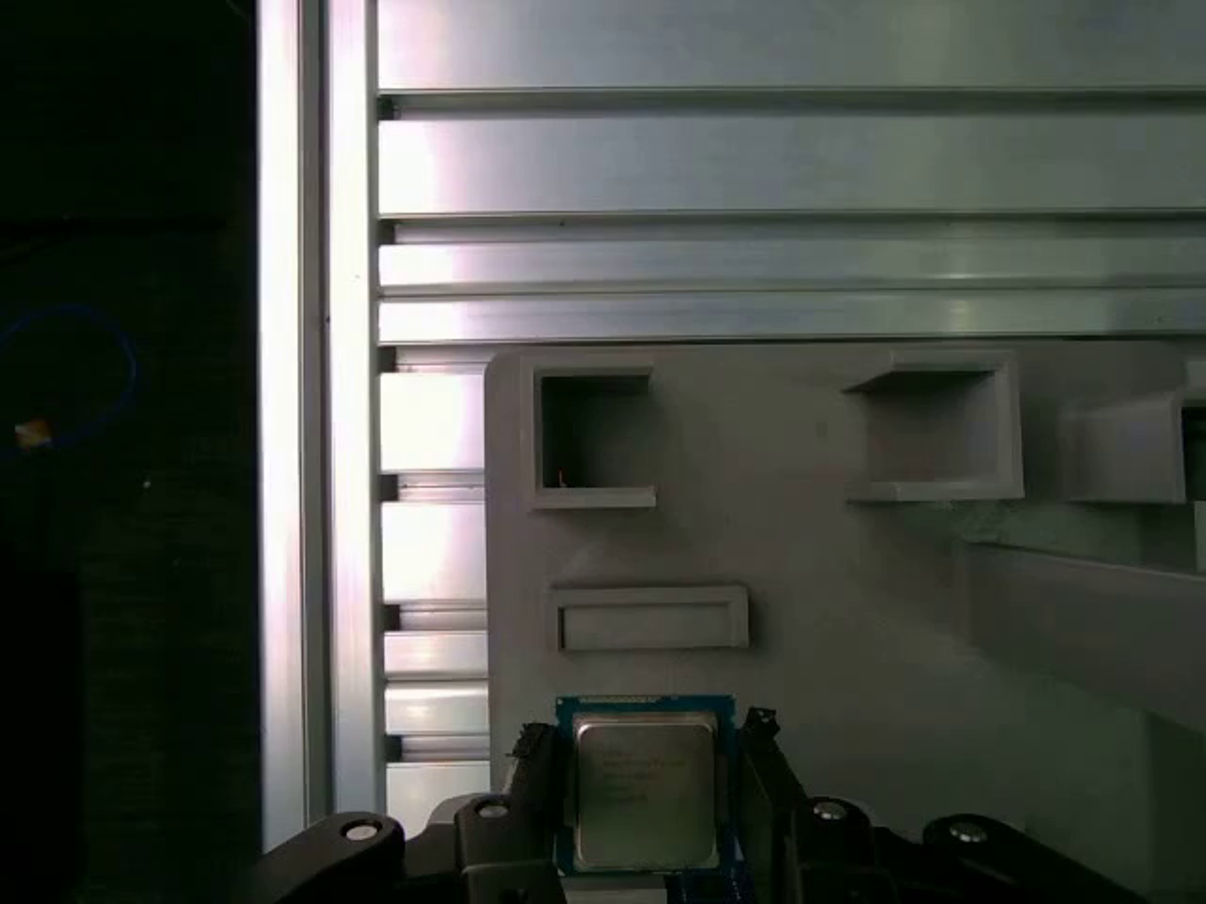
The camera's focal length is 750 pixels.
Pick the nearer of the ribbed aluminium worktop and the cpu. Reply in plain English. The cpu is nearer.
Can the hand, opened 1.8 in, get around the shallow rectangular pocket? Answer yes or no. yes
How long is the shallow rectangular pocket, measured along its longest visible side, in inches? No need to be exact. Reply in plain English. It's about 2 in long.
